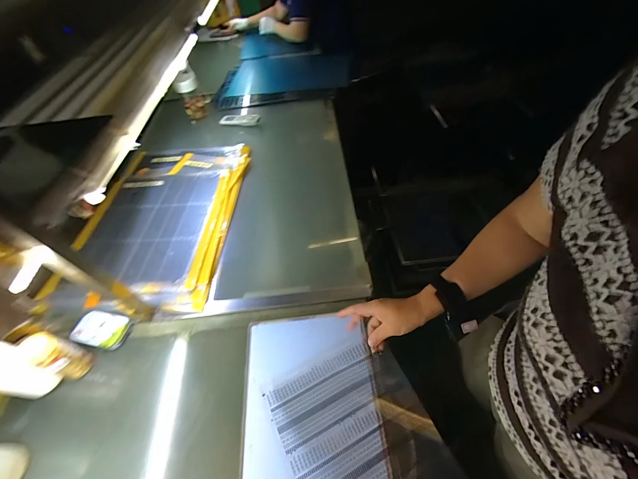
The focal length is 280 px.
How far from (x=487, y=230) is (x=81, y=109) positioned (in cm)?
113.8

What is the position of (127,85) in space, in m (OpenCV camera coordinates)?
(-0.573, -0.463, 0.845)

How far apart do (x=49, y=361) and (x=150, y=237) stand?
33.4cm

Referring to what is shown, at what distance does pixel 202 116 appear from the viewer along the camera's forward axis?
43.68 inches

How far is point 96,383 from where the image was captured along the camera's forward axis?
24.15 inches

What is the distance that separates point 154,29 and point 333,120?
657 mm

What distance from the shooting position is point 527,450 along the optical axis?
1.243ft

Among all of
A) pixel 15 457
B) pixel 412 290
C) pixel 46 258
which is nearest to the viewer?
pixel 46 258

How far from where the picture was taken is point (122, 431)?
50.9cm

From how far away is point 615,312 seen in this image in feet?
0.643

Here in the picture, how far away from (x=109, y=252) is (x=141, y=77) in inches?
20.49

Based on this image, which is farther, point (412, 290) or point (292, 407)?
point (412, 290)

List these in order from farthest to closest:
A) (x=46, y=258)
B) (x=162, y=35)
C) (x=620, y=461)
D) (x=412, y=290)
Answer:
(x=412, y=290), (x=162, y=35), (x=46, y=258), (x=620, y=461)

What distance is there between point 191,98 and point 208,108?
0.066m

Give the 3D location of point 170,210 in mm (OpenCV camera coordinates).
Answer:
(-433, -84, 822)

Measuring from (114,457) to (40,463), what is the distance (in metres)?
0.164

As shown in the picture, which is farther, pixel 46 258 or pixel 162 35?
pixel 162 35

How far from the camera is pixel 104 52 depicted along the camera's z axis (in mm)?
806

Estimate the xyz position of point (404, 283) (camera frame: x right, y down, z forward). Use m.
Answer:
(0.370, 0.190, 1.219)

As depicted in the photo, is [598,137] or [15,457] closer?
[598,137]

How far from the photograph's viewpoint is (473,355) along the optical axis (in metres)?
0.505

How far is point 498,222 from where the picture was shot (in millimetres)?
412

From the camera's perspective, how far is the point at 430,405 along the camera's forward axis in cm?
86.0
